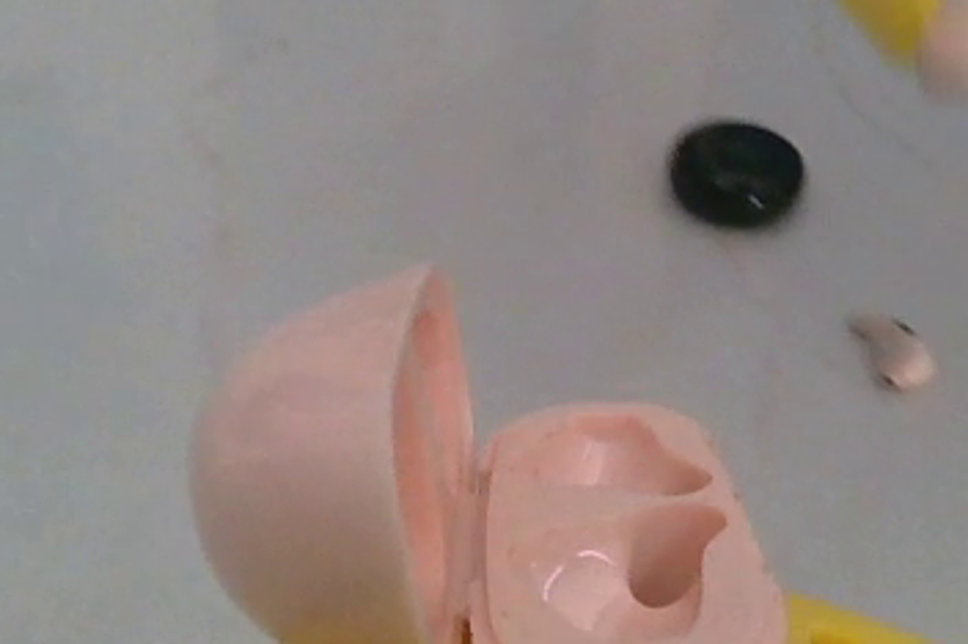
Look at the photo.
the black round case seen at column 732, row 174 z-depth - 369 millimeters
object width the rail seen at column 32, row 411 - no rail in this image
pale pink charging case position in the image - column 611, row 626
